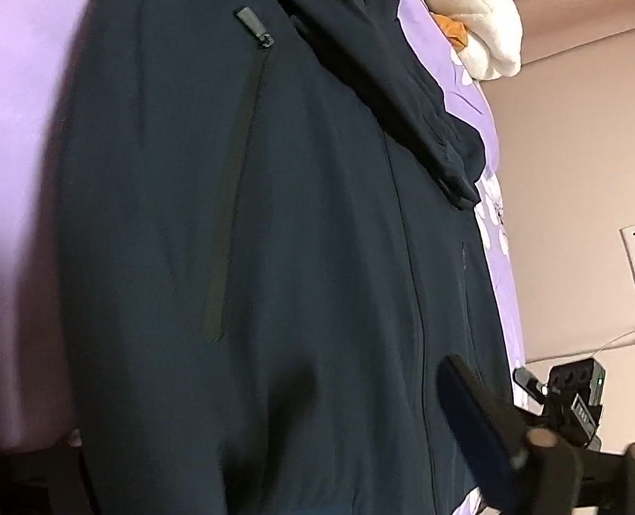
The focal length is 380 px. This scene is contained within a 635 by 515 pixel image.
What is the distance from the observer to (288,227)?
0.179 meters

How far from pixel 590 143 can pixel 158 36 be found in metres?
1.562

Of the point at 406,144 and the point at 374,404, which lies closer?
the point at 374,404

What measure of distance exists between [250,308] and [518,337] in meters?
0.726

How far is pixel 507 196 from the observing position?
1.314 m

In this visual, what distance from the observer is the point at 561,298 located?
3.494 ft

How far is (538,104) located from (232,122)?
1.653 metres

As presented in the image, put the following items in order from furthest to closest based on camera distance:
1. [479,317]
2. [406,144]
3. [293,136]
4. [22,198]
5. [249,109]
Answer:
[479,317], [406,144], [293,136], [249,109], [22,198]

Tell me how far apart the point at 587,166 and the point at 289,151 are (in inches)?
56.05

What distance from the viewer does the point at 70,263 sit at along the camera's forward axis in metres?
0.081

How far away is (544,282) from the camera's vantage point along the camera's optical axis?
1.121 meters

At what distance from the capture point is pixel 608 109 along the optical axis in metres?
1.133

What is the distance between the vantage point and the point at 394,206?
299 millimetres

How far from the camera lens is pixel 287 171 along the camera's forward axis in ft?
0.624

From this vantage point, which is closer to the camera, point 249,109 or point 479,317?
point 249,109

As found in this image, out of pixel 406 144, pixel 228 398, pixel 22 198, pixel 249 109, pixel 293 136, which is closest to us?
pixel 22 198

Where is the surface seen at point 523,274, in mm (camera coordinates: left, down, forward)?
(-715, 59, 1184)

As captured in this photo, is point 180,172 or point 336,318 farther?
point 336,318

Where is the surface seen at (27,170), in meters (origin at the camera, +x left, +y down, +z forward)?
(0.088, -0.027, 0.089)

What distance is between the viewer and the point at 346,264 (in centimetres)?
20.6

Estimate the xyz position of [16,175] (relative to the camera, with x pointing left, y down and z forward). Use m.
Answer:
(0.090, -0.025, 0.086)

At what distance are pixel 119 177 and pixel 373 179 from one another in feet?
0.672

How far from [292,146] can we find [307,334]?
0.330 ft
